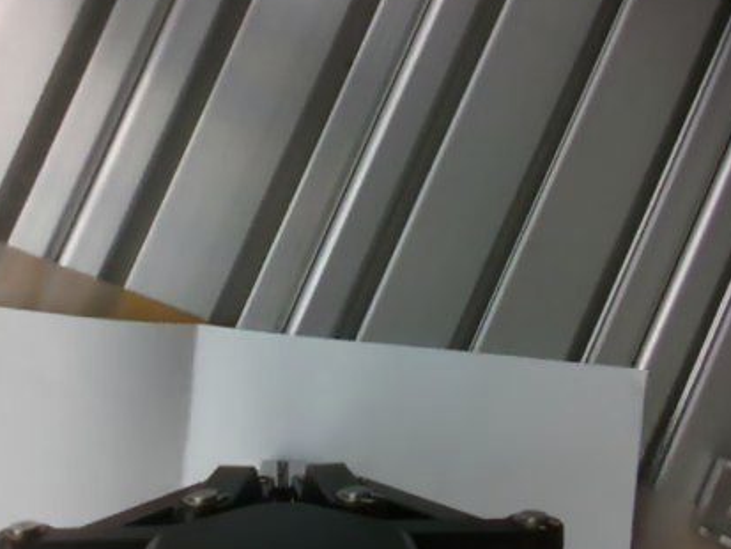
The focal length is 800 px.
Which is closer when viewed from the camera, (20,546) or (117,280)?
(20,546)

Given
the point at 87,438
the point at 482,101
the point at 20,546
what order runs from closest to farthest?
the point at 20,546
the point at 87,438
the point at 482,101

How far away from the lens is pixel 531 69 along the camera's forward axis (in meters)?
0.28

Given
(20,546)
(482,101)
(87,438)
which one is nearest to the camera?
(20,546)

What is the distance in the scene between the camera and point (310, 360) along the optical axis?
0.890ft

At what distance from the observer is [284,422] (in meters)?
0.27

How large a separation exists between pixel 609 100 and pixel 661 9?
37 millimetres

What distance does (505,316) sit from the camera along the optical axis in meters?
0.28

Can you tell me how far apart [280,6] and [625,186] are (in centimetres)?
13.6

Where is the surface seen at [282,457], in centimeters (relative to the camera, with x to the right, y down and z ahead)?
(-2.8, 6.2, 27.0)

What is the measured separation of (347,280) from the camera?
27.4 cm

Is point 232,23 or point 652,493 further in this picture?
point 652,493

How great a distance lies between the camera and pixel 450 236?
0.28 meters

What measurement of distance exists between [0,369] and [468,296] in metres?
0.16

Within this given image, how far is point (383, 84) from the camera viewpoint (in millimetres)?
274

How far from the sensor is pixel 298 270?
271mm

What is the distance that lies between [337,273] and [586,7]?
0.418 ft

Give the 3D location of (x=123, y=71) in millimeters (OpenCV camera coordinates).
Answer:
(-80, -67, 258)

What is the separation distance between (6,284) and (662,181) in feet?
0.75

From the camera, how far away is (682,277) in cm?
29.6

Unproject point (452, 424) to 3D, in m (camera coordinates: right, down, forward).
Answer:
(0.030, 0.051, 0.281)
